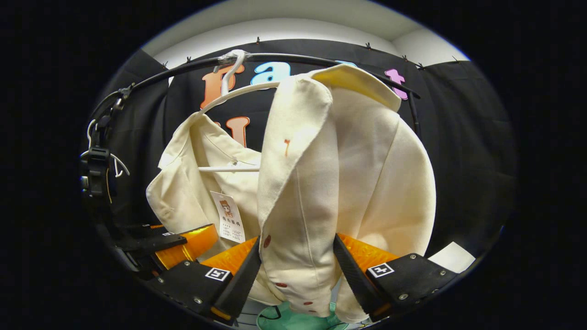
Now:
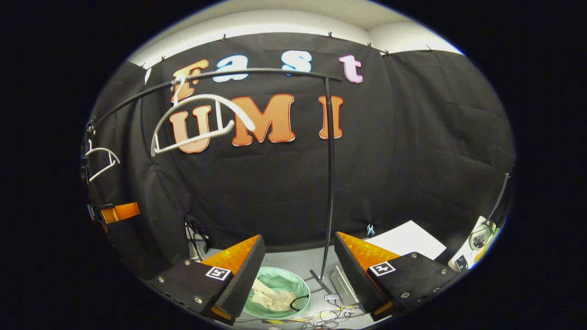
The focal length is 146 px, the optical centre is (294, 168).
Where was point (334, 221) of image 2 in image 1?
hidden
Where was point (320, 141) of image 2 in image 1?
hidden
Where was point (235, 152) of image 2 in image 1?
hidden
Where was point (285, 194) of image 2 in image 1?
hidden
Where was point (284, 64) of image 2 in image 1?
hidden
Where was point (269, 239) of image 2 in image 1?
hidden
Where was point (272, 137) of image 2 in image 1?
hidden
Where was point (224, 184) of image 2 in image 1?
hidden
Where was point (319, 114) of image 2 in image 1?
hidden
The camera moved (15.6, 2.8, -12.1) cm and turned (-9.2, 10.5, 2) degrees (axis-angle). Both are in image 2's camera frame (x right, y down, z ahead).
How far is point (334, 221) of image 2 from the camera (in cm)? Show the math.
Match in image 1: hidden, so can't triangulate
Depth by eye ≈ 117.4 cm
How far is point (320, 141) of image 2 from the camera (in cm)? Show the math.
Match in image 1: hidden, so can't triangulate
Depth by eye ≈ 92.3 cm
